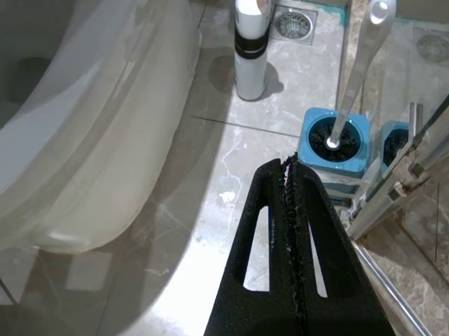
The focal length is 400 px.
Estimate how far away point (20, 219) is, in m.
0.39
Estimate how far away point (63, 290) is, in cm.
68.7
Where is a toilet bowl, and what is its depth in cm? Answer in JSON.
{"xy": [20, 74], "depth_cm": 57.7}
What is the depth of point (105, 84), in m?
0.40
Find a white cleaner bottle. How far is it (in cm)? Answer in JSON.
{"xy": [252, 3], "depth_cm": 60.1}
